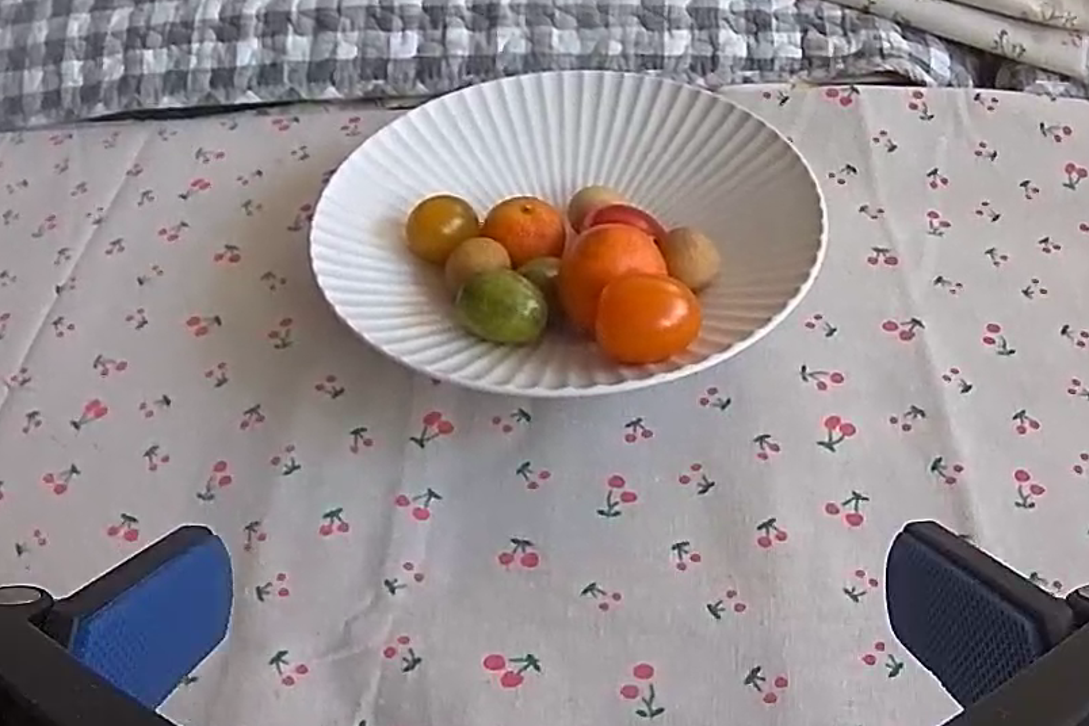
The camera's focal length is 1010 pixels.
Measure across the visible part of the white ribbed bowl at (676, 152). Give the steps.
True size ≈ 21.2 cm
Edges: (310, 233), (824, 233)
Size in the image = 824 − 310 = 514 px
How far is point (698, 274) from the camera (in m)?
0.403
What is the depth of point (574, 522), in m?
0.350
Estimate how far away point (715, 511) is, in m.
0.349
